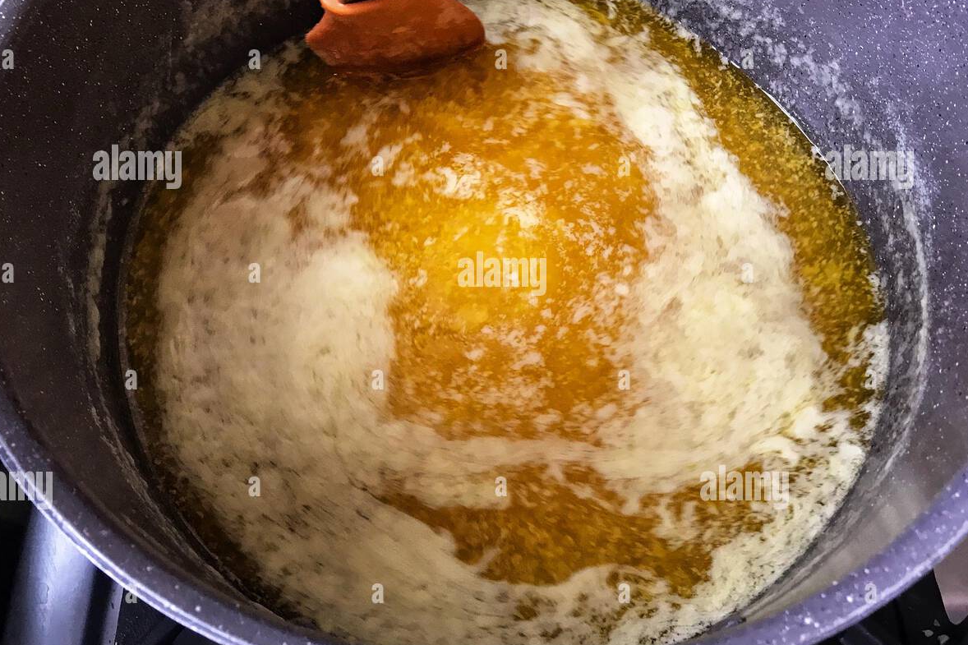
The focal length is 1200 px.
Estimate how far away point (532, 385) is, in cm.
35.8
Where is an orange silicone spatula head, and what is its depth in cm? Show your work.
Location: (394, 27)
Opposite edges: (306, 38), (479, 20)
Apparent size = √((479 - 306)² + (38 - 20)²) = 174 px
Physical size ≈ 5.5 cm
Distance = focal length × physical size / apparent size = 1200 × 5.5 / 174 = 37.9 cm
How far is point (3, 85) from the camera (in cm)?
32.4
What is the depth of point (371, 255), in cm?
37.1
